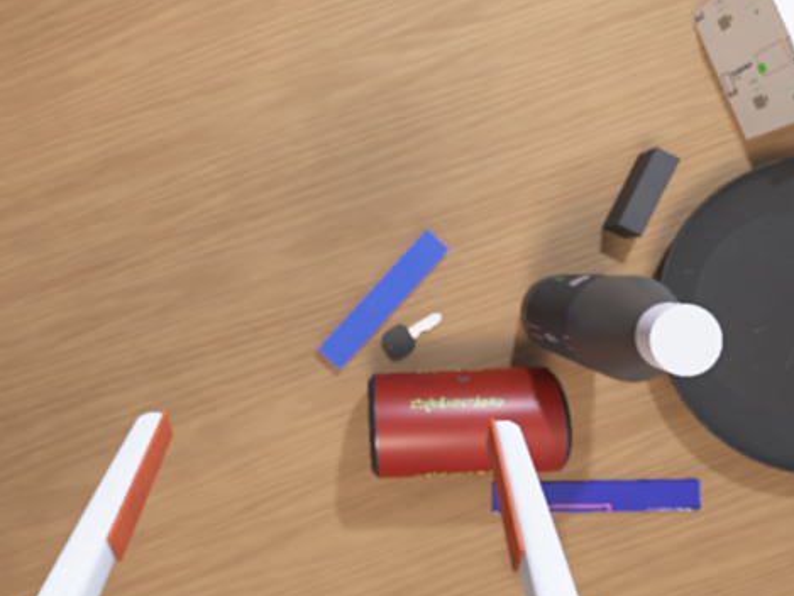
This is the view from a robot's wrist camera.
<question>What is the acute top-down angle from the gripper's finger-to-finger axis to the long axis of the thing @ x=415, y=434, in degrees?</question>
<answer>4°</answer>
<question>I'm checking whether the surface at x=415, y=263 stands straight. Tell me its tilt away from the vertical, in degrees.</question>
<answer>90°</answer>
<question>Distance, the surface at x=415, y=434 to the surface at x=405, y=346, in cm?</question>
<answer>7.7 cm</answer>
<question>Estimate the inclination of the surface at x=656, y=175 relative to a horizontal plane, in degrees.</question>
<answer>1°</answer>
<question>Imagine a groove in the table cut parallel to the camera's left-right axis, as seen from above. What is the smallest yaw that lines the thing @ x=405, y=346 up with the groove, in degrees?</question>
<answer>32°</answer>
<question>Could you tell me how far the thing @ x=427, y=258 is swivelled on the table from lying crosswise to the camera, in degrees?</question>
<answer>48°</answer>
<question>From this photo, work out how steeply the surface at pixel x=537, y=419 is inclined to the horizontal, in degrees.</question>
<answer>15°</answer>
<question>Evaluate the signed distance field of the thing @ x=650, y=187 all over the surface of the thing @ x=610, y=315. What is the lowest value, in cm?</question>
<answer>4.1 cm</answer>
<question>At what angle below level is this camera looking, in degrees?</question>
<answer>86°</answer>
